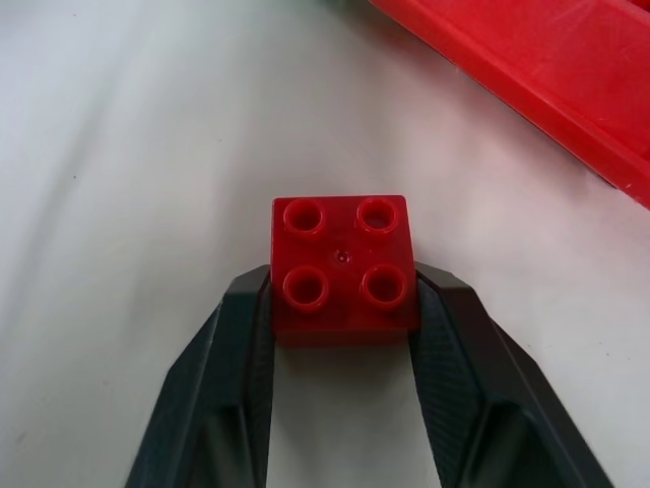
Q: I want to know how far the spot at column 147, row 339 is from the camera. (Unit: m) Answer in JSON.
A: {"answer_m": 0.104}
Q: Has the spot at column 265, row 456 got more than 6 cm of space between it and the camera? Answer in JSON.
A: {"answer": true}
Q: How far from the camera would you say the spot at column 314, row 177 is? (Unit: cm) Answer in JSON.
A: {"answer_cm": 12.1}
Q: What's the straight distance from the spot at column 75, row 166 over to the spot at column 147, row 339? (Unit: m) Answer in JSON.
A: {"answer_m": 0.064}
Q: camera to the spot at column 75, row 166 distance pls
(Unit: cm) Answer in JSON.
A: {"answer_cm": 12.7}
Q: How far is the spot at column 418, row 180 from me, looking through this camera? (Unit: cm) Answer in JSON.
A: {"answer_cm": 12.1}
